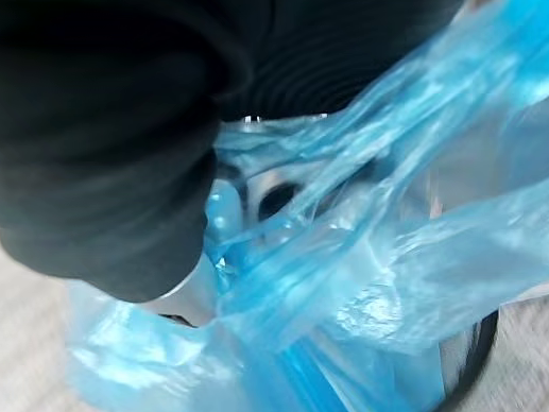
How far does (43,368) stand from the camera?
1.788 ft

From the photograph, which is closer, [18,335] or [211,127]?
[211,127]

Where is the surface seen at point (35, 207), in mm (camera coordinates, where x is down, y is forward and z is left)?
(0, 63, 48)

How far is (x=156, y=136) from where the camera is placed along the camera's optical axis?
6.3 centimetres

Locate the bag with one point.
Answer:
(375, 277)

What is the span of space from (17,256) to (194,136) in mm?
55

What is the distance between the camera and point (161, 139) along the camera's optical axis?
0.065 m

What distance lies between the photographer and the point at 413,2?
0.117 meters

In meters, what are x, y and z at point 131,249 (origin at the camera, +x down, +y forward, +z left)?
(0.012, 0.085, 0.039)

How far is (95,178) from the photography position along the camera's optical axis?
6.0 centimetres

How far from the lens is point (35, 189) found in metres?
0.059

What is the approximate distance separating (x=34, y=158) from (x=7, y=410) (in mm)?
711

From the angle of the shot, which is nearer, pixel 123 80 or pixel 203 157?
pixel 123 80

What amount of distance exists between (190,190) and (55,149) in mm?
33

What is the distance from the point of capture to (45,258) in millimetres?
78

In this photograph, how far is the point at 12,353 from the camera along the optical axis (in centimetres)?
58.9

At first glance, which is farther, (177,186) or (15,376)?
(15,376)

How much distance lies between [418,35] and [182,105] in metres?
0.111
